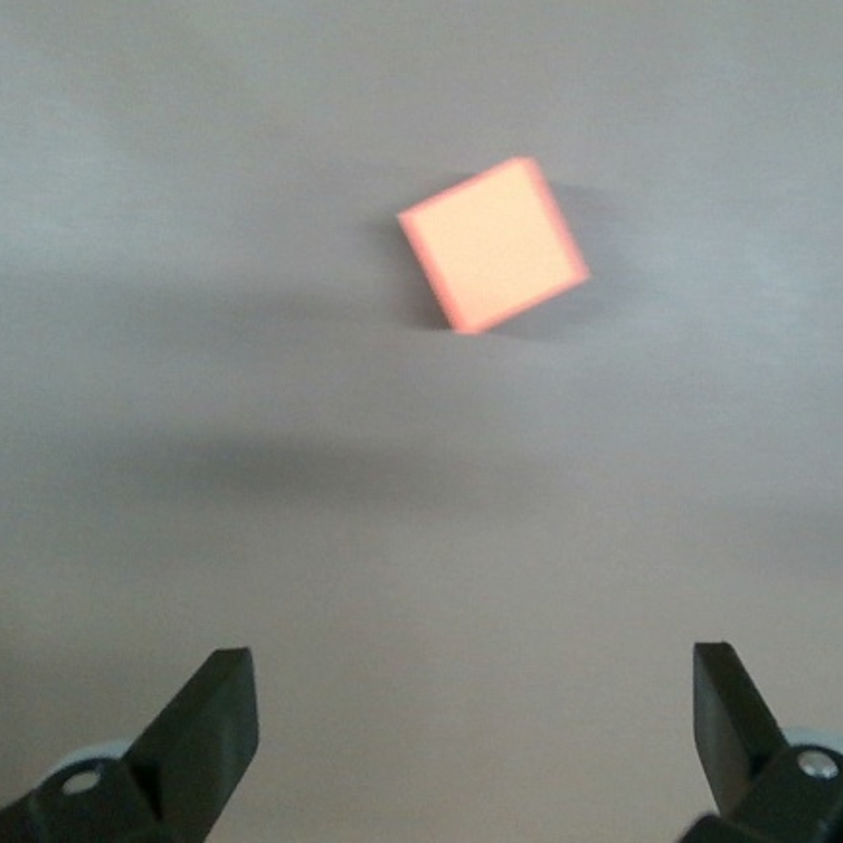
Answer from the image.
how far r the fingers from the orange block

about 8.1 inches

